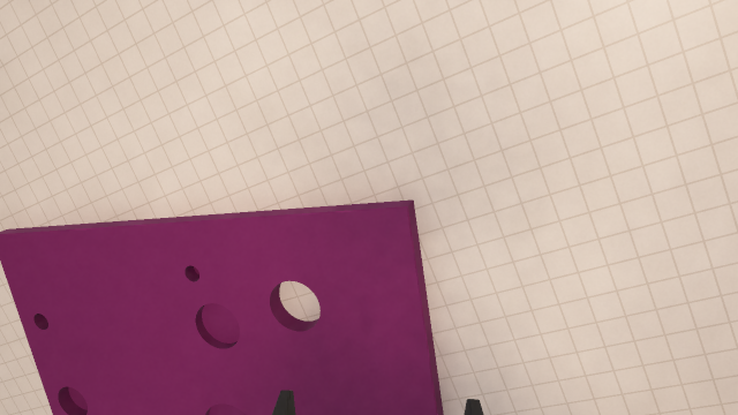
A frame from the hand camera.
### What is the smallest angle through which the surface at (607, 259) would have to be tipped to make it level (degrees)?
0

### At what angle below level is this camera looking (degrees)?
65

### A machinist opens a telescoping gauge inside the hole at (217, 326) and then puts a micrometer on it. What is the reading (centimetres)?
2.2

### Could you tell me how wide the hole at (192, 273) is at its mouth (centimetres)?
0.7

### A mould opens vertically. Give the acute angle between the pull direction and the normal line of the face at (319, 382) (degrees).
0

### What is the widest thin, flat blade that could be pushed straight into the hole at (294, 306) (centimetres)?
2.3

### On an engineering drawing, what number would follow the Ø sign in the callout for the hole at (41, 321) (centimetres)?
0.9

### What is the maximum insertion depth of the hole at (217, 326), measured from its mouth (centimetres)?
0.5

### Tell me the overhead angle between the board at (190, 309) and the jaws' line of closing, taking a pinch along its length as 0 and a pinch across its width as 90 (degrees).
11

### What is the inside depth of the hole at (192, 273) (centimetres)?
0.7

